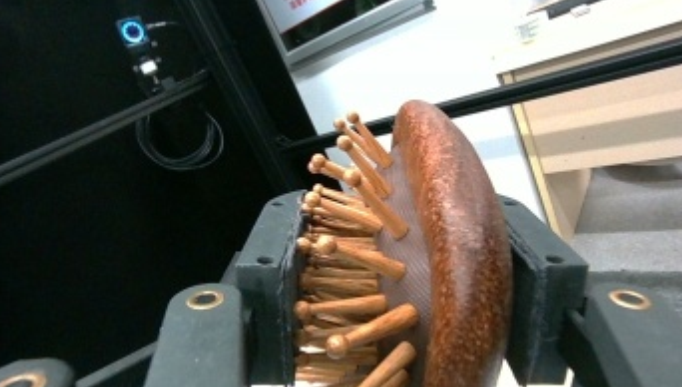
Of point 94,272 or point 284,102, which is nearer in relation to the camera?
point 94,272

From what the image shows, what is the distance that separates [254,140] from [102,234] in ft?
1.76

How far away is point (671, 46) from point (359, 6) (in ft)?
2.76

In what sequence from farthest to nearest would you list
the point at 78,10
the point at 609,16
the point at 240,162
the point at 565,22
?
the point at 240,162 > the point at 78,10 > the point at 565,22 > the point at 609,16

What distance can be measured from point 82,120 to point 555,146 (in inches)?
53.19

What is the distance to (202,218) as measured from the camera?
4.787 ft

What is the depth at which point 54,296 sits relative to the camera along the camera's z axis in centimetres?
113.4

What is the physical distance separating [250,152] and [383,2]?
2.204 ft

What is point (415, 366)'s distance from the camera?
0.08 meters

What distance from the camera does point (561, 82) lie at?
2.875 ft

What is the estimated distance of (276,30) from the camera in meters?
1.53

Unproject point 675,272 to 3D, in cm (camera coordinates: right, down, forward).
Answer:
(95.3, 22.5, 120.0)

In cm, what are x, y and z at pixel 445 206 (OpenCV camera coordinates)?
(1.9, 0.2, 7.9)

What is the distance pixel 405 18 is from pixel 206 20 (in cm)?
58.9

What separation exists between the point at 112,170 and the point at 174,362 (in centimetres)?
136.6

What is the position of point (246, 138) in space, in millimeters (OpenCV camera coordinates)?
(-327, -189, 1512)

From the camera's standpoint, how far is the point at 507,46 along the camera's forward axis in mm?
1205

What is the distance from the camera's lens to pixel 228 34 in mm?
1350

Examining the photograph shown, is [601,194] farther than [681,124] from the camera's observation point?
Yes

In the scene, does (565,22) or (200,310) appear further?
(565,22)

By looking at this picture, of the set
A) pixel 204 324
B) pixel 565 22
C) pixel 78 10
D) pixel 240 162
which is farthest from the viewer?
pixel 240 162

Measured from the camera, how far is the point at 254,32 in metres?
1.32

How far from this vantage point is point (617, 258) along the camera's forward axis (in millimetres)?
1339
